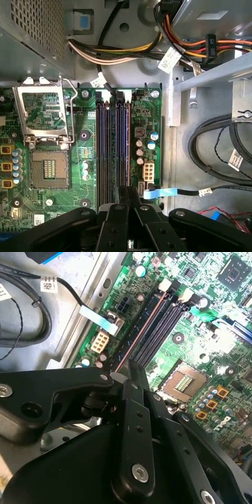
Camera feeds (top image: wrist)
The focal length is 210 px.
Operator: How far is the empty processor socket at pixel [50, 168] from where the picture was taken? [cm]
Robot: Depth: 22.1 cm.
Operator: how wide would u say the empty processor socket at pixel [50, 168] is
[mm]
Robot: Roughly 39 mm.
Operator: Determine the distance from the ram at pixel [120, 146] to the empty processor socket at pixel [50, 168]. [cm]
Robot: Looks like 7.9 cm.
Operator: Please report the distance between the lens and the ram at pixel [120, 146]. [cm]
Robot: Depth: 21.2 cm.
